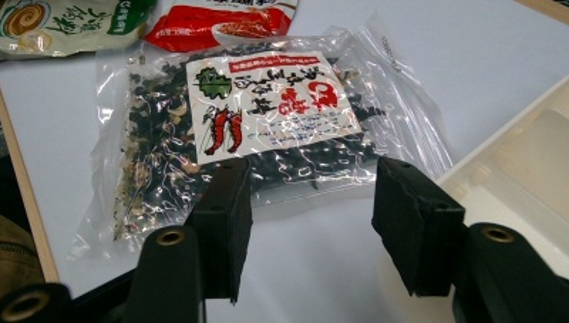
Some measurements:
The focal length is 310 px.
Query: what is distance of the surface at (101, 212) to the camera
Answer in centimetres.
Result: 21.2 centimetres
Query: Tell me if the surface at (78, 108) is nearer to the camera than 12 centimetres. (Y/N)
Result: N
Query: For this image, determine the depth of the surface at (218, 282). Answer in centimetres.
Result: 7.5 centimetres
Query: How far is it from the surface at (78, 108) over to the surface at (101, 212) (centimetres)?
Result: 12.1 centimetres
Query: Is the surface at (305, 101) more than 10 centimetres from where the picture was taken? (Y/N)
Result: Y
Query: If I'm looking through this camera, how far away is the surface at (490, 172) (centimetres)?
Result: 21.3 centimetres
